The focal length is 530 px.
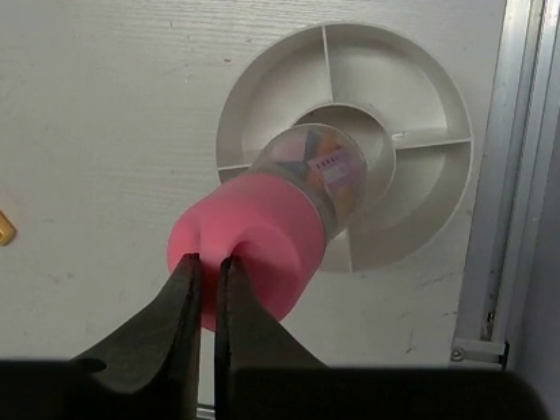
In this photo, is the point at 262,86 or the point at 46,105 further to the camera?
the point at 46,105

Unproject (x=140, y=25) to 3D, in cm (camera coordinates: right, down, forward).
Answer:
(-10.8, -14.3, 40.3)

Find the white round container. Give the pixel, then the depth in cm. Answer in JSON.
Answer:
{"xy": [252, 98], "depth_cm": 34.7}

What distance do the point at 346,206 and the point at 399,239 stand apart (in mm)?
125

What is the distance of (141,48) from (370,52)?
0.583 feet

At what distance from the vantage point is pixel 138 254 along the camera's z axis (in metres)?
0.448

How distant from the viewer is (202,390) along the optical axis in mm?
41

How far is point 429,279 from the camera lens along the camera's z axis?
420mm

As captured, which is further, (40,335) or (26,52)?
(40,335)

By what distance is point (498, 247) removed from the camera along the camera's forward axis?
0.430 metres

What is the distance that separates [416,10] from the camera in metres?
0.377

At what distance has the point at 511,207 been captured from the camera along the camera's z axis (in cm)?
42.4

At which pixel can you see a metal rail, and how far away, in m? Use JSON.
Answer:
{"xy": [543, 77], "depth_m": 0.394}

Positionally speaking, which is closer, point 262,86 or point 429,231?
point 429,231

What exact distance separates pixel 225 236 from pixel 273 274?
0.018 m

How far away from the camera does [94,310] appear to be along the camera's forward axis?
46.8cm

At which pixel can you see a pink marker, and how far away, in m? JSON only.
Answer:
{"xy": [252, 247], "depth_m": 0.146}

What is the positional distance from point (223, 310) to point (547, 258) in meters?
0.374

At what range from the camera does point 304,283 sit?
156 millimetres

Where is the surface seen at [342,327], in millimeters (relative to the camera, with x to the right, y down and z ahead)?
(50, 96, 439)
